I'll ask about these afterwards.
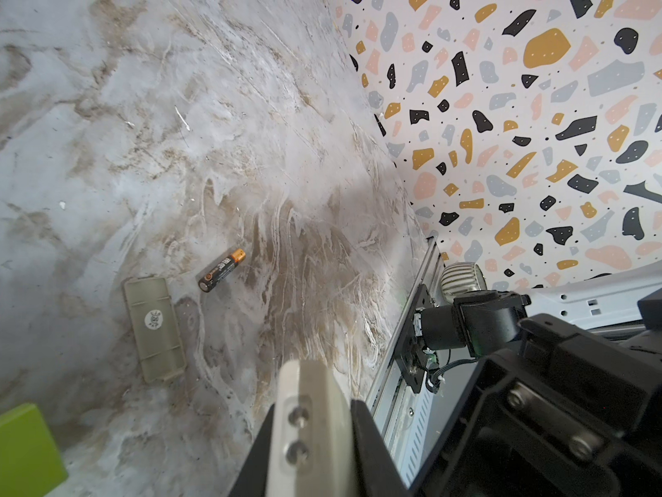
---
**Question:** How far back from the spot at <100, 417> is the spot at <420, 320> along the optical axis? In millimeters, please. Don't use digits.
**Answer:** three hundred eighteen millimetres

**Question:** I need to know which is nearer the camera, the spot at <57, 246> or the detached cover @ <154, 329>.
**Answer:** the spot at <57, 246>

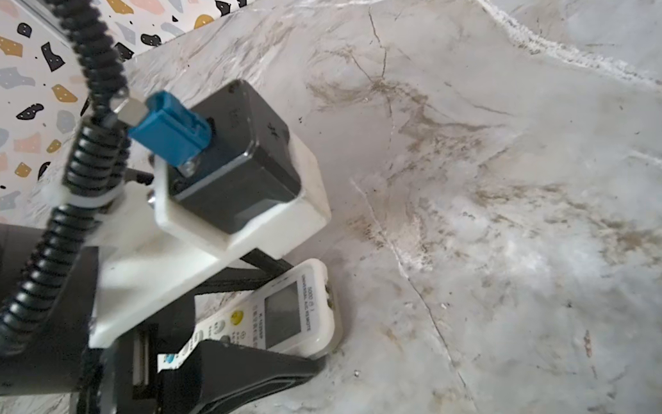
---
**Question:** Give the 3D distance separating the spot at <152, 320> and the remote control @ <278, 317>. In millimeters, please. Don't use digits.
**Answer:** seventy-three millimetres

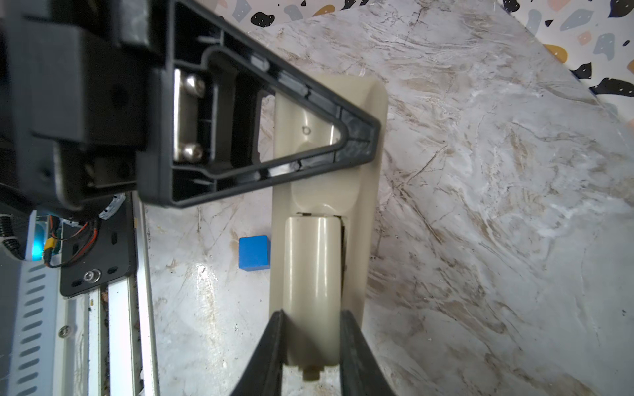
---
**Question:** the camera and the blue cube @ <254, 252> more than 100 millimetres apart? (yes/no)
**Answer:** yes

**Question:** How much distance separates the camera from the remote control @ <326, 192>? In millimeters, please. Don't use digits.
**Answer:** ninety-six millimetres

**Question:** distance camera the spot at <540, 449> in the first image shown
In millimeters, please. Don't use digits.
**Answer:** one hundred one millimetres

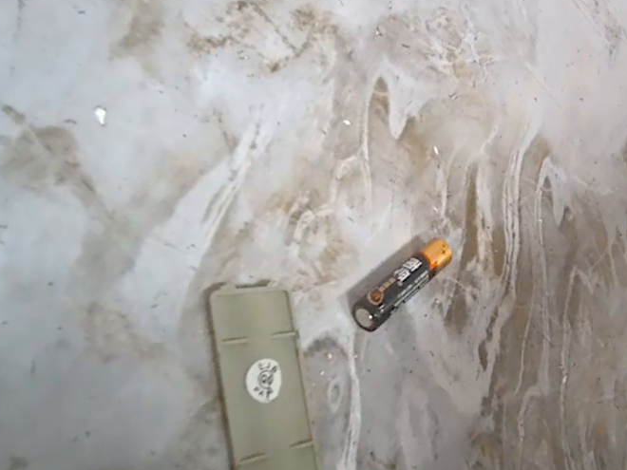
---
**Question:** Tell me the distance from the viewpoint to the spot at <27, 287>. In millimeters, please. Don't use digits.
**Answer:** one hundred sixty millimetres

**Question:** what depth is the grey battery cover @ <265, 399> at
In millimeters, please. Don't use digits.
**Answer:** one hundred seventy-eight millimetres

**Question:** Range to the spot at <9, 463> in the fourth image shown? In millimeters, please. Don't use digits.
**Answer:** one hundred forty-nine millimetres

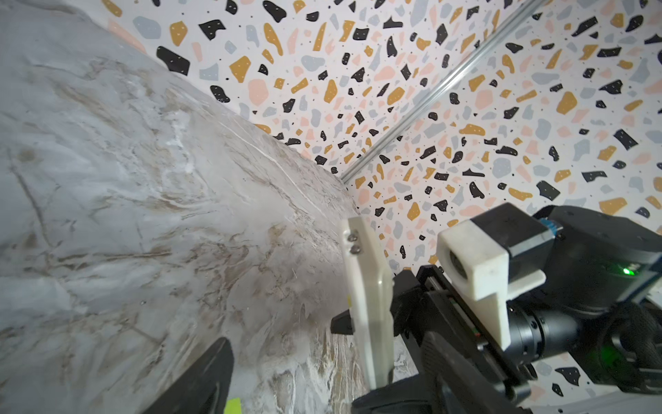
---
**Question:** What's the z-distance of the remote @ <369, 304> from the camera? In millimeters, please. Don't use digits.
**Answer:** one hundred one millimetres

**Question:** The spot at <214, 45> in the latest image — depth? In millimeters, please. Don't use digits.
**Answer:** four hundred seventy-four millimetres

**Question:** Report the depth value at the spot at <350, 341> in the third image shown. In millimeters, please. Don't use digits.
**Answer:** seventy-four millimetres

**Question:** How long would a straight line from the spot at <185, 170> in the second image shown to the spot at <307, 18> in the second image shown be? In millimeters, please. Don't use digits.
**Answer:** three hundred sixty-six millimetres

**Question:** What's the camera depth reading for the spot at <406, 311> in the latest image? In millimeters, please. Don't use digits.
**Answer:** two hundred five millimetres

